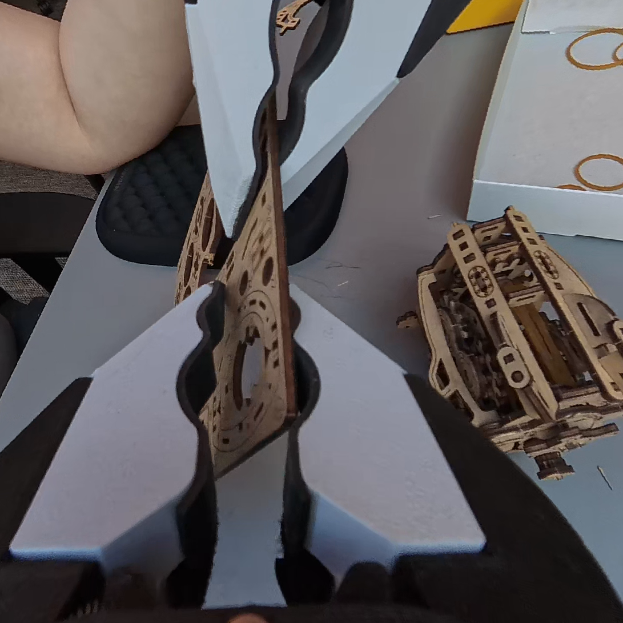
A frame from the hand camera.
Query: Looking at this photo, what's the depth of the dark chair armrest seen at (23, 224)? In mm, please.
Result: Around 516 millimetres
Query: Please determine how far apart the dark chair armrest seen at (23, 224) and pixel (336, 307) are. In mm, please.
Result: Around 446 millimetres
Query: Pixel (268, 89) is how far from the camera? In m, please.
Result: Around 0.123 metres
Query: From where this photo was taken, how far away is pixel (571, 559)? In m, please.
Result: Around 0.066 metres
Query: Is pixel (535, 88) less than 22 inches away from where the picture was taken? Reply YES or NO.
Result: YES
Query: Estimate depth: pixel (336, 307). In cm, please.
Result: Around 28.0 centimetres
